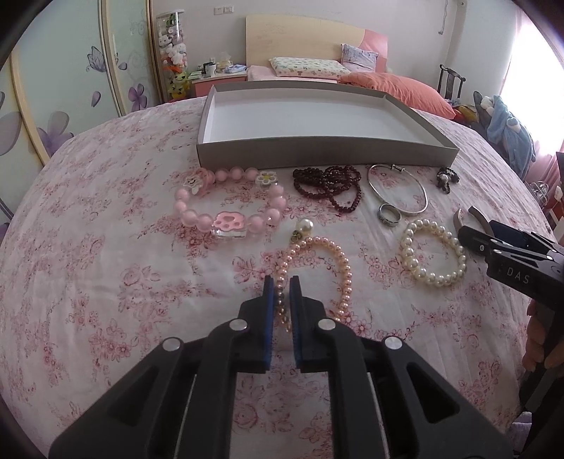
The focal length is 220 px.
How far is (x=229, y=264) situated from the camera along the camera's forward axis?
0.14 meters

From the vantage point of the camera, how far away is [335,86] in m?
0.31

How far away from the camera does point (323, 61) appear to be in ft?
4.95

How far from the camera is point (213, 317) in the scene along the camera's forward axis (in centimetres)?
11.4

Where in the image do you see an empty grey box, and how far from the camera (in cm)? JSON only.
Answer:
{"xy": [317, 150], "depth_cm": 18.3}

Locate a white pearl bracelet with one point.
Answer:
(433, 252)

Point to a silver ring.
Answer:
[389,214]

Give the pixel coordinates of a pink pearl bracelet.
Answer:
(338, 268)

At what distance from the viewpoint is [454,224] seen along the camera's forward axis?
0.17 metres

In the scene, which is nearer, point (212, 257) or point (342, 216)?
point (212, 257)

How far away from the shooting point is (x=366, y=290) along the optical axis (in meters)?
0.13

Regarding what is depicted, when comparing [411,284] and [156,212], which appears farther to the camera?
[156,212]

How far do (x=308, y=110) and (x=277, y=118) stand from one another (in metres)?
0.06

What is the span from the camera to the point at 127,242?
0.455 feet

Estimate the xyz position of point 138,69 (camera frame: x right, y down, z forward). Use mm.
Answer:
(-1116, -1254, 1053)

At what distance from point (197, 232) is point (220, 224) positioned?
0.070 feet

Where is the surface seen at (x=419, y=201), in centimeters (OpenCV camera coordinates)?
(13.8, -2.8, 18.3)

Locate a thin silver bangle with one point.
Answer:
(398, 191)

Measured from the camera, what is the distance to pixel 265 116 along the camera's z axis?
0.26 meters

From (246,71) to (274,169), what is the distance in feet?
6.25

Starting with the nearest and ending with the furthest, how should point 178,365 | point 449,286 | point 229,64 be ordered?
point 178,365
point 449,286
point 229,64

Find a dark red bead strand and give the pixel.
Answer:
[331, 187]

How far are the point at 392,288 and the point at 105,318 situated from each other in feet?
0.65
